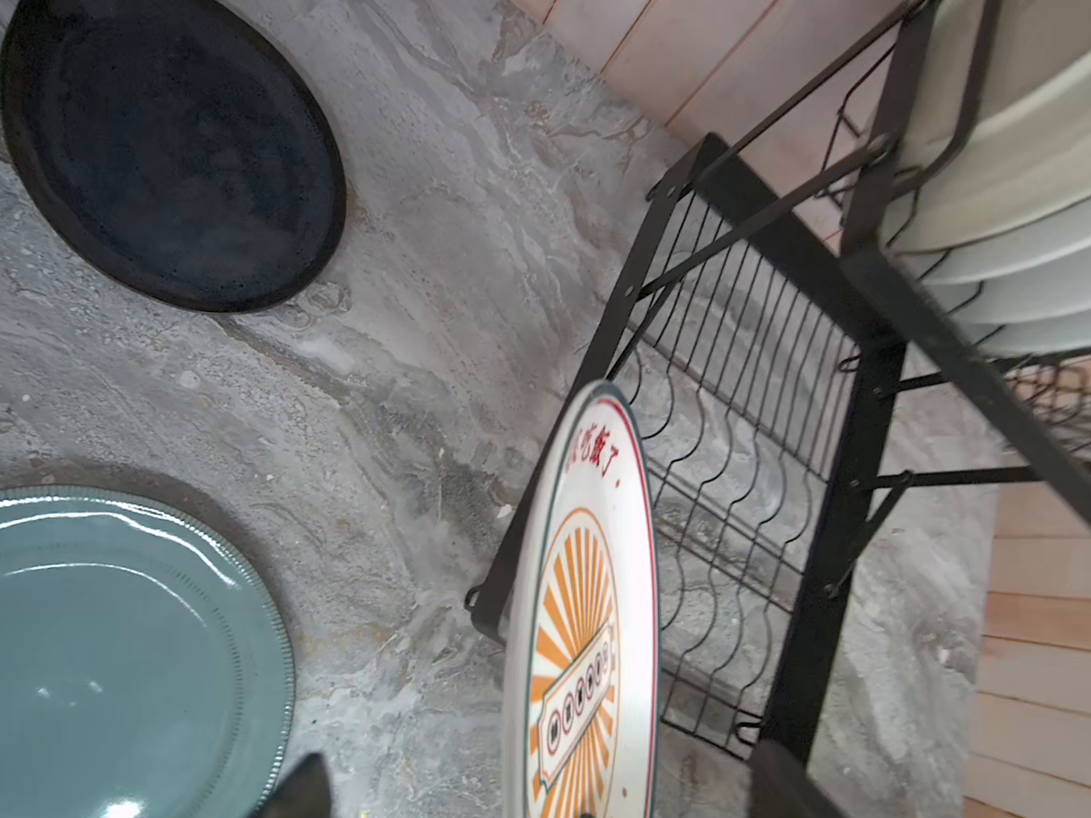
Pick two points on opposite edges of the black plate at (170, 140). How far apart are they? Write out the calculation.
Actual size ≈ 17.4 cm
Edge pixels: (80, 254), (251, 27)
Apparent size = √((251 − 80)² + (254 − 27)²) = 284 px
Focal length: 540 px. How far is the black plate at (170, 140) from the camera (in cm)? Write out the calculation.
Distance = focal length × actual size ÷ apparent size = 540 × 17.4 ÷ 284 = 33.1 cm
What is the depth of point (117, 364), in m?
0.316
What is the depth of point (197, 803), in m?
0.310
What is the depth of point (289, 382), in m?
0.353
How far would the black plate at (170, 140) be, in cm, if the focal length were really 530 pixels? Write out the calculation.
Distance = focal length × actual size ÷ apparent size = 530 × 17.4 ÷ 284 = 32.5 cm
